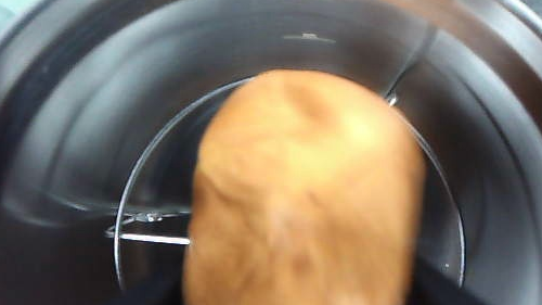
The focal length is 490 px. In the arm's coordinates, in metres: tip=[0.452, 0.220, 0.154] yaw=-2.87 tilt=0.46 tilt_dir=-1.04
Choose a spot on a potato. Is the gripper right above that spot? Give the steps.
Potato: at (300, 238)
Spot straight below the gripper: (296, 266)
Offset right in the image ≈ 0.004 m
Offset up in the image ≈ 0.011 m
Image right, in the arm's axes = (cos(yaw), sin(yaw)) = (cos(-2.87), sin(-2.87)) = (-0.963, -0.268)
Image up, in the arm's axes = (-sin(yaw), cos(yaw)) = (0.268, -0.963)
Move = offset right × image right + offset up × image up = 0.004 × (-0.963, -0.268) + 0.011 × (0.268, -0.963) = (-0.001, -0.012) m
Goal = tip + move = (0.452, 0.220) + (-0.001, -0.012) = (0.451, 0.208) m
Distance to move = √((-0.001)² + (-0.012)²) = 0.012 m
Lined up (within 0.02 m)? 0.012 < 0.02, so yes
